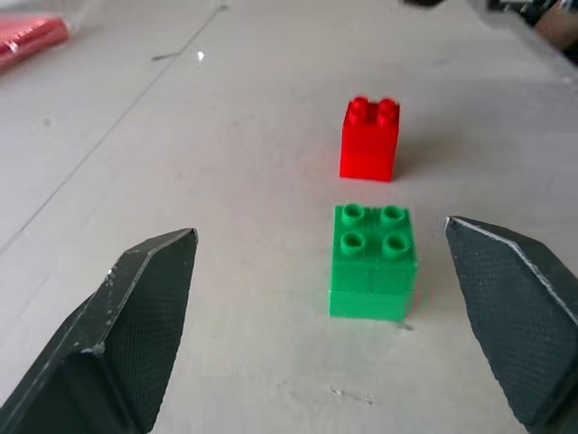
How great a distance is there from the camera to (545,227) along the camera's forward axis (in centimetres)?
18.3

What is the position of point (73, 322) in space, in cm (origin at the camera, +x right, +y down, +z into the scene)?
(-3.8, 1.8, 6.2)

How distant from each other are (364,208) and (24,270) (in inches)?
7.01

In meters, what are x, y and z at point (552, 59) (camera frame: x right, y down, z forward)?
(0.244, -0.148, 0.326)

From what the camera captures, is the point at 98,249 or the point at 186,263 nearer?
the point at 186,263

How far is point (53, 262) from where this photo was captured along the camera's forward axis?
188mm

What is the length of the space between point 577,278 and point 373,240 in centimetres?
7.7

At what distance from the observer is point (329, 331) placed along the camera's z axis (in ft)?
0.493

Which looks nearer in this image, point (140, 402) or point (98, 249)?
point (140, 402)

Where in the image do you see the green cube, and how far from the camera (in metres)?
(374, 263), 0.135 metres

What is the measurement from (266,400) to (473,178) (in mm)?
173

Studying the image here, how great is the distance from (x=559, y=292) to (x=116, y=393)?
0.080m

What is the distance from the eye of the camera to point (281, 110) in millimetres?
291

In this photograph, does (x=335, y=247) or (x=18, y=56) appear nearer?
(x=335, y=247)

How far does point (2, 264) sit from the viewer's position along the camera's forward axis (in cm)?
18.9

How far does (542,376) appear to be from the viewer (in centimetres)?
6.5

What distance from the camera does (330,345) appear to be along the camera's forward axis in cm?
14.6

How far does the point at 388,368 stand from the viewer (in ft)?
0.449
